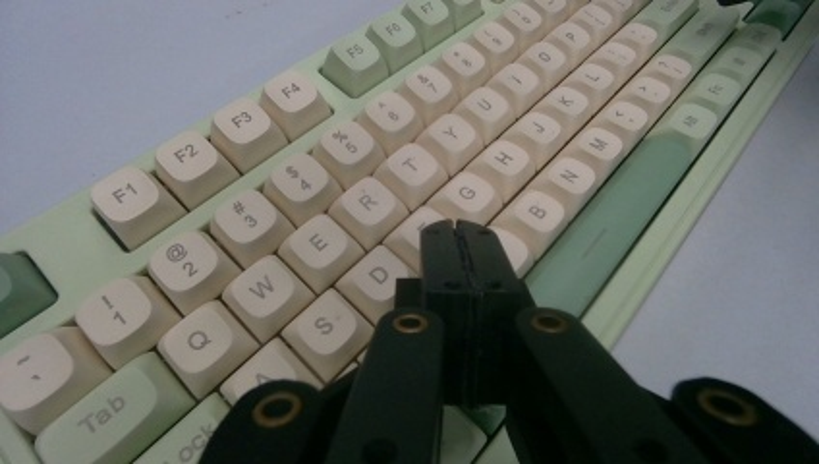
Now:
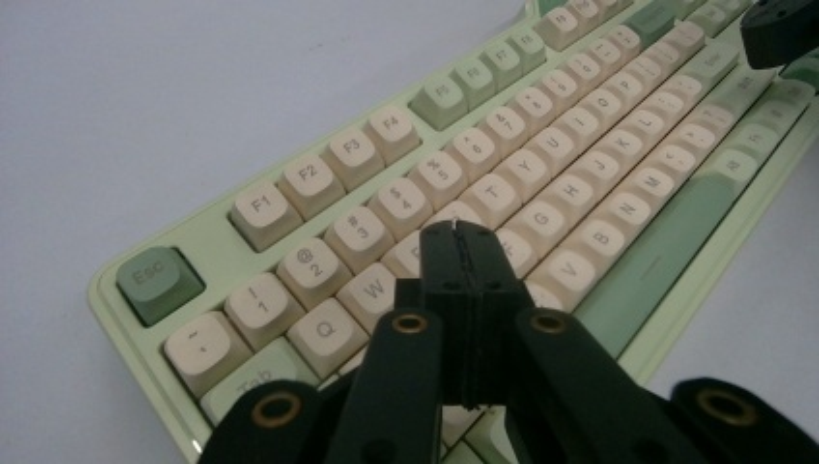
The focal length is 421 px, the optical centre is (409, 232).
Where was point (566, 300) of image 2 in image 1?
hidden
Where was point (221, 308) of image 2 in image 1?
[73, 322]
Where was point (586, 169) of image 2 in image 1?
[522, 133]
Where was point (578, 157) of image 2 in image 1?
[516, 121]
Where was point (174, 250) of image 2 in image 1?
[21, 255]
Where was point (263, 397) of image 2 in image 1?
on the gripper
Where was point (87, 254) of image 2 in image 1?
out of view
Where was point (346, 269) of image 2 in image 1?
[234, 266]
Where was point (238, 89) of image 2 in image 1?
[141, 66]
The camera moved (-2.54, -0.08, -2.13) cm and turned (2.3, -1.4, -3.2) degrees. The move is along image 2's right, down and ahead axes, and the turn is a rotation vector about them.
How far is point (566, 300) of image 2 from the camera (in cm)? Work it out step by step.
In image 1: hidden, so can't triangulate
Estimated depth: about 13.3 cm
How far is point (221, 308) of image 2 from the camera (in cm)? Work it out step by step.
In image 1: (73, 322)
Lens distortion: small
Without the rotation = (73, 322) rotated by (-2.3, 1.4, 3.2) degrees = (82, 319)
Disparity in x = 82 - 221 = -139 px
Pixels from centre = 82 - 409 = -327 px
Depth = (focal length * move right - pixels from centre * move ahead) / disparity = (421 * (-2.54) - (-327) * (-2.13)) / (-139) = (-1069.34 - 696.51) / (-139) = -1765.85 / (-139) = 12.7 cm
